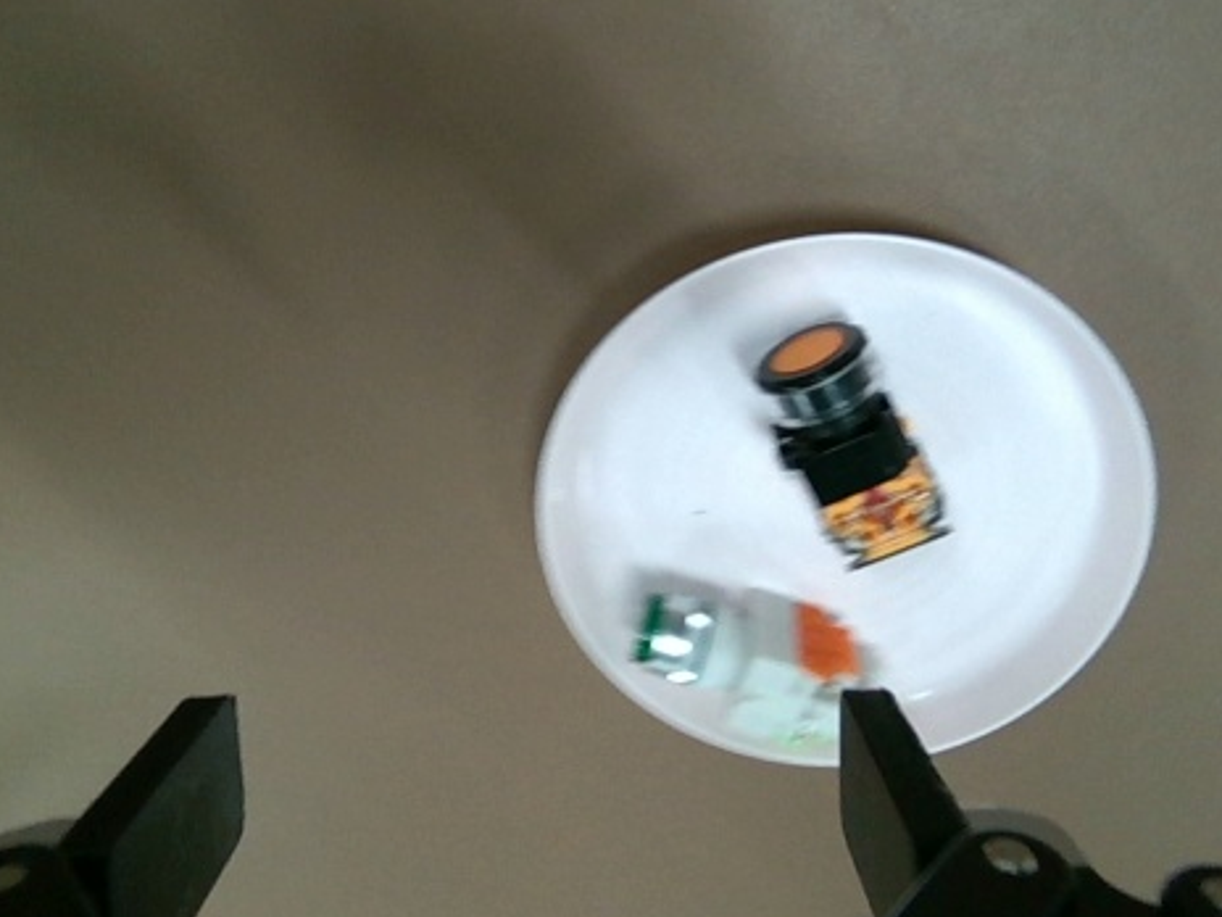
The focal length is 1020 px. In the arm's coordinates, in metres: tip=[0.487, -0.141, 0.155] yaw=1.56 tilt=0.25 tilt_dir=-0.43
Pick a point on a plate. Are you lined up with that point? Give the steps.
Plate: pixel (1023, 494)
Going straight down, the gripper lands at: (617, 363)
Offset right in the image ≈ 0.125 m
Offset up in the image ≈ -0.042 m
Image right, in the arm's axes = (cos(yaw), sin(yaw)) = (cos(1.56), sin(1.56)) = (0.011, 1.000)
Image up, in the arm's axes = (-sin(yaw), cos(yaw)) = (-1.000, 0.011)
Move = offset right · image right + offset up · image up = 0.125 · (0.011, 1.000) + (-0.042) · (-1.000, 0.011) = (0.043, 0.125) m
Target = tip + move = (0.487, -0.141) + (0.043, 0.125) = (0.530, -0.016) m
Distance to move = √(0.043² + 0.125²) = 0.132 m
Lined up (within 0.02 m)? 0.132 ≥ 0.02, so no
